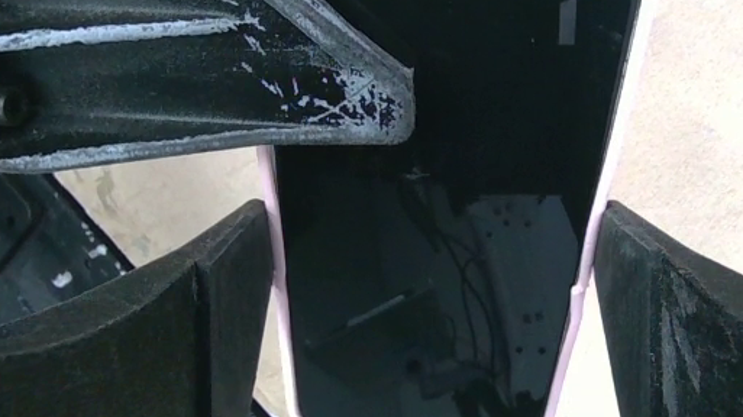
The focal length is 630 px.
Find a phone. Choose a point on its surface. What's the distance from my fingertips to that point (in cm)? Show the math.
Where the fingertips would meet: pixel (434, 215), depth ≈ 15.0 cm
Phone: pixel (454, 155), depth ≈ 12.9 cm
Forward = object depth - fingertip depth = 12.9 - 15.0 = -2.1 cm
Right of the fingertips ≈ 0.4 cm
Down from the fingertips ≈ -1.4 cm
Straight-line distance = √(forward² + right² + down²) = √((-2.1)² + 0.4² + (-1.4)²) = 2.6 cm
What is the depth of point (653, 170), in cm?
27.8
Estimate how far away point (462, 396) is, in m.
0.156
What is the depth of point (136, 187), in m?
0.343
